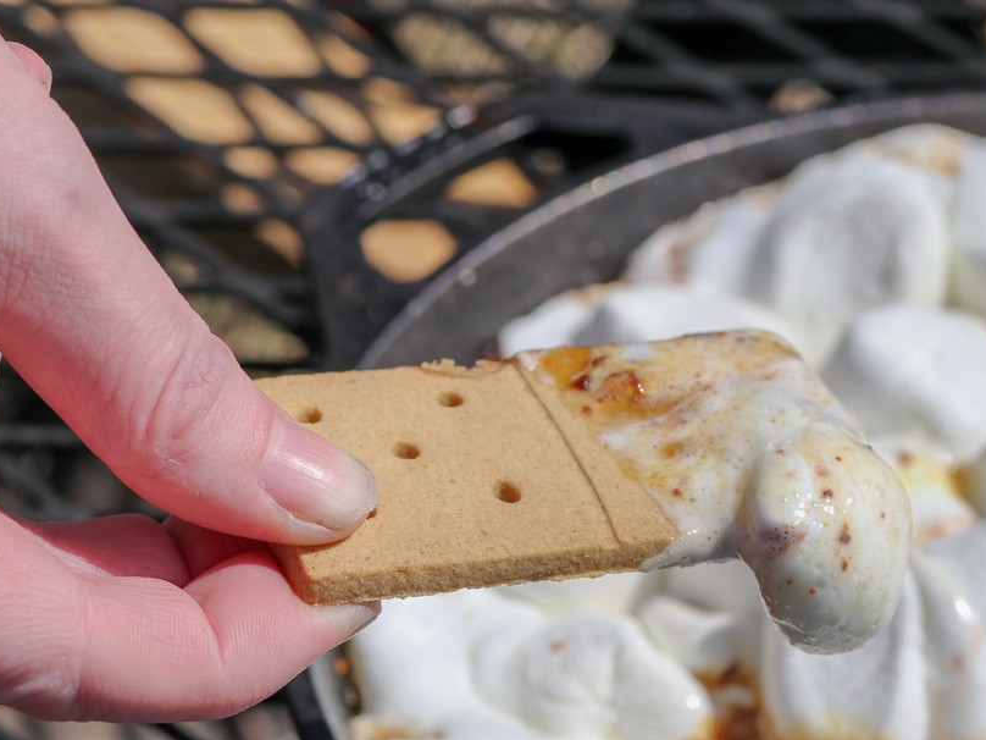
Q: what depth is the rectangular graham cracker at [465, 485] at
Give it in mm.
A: 296mm or so.
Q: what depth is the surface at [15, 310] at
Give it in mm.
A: 266mm or so.
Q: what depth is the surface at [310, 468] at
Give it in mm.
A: 280mm or so.
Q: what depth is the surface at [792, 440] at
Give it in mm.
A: 303mm or so.
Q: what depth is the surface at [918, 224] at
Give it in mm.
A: 428mm or so.
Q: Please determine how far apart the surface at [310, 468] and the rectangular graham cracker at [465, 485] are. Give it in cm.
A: The distance is about 2.3cm.
